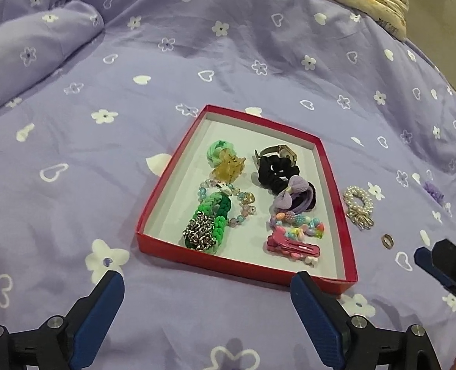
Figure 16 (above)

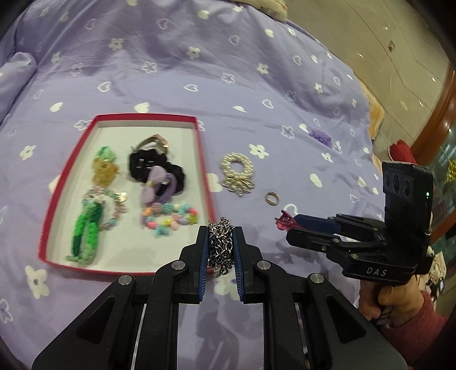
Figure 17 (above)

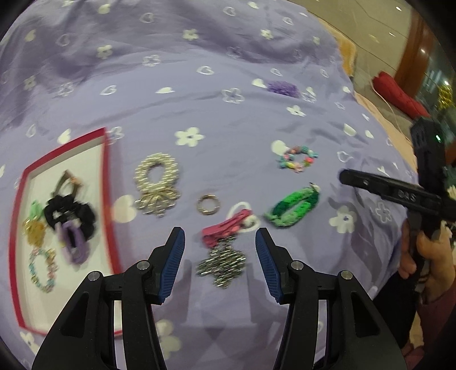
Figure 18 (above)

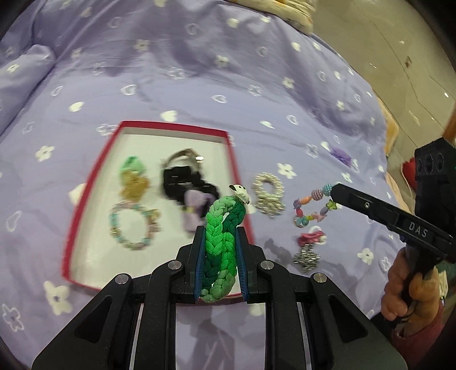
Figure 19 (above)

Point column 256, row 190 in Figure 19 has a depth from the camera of 0.29 m.
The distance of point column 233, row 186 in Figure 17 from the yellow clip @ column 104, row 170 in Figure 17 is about 0.19 m.
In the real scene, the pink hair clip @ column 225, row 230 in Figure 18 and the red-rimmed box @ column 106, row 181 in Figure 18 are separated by 0.16 m, point to point.
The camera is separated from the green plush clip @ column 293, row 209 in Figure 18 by 0.19 m.
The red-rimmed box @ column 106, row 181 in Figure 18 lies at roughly 0.19 m from the camera.
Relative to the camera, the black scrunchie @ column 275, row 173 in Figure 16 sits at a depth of 0.30 m.
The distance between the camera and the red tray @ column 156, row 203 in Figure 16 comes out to 0.23 m.
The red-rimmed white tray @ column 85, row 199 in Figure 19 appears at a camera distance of 0.18 m.
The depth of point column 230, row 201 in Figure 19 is 0.13 m.
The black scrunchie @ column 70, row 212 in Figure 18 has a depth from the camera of 0.16 m.
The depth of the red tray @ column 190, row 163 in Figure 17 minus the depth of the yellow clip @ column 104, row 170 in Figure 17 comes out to 0.08 m.
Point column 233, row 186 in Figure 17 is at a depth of 0.27 m.
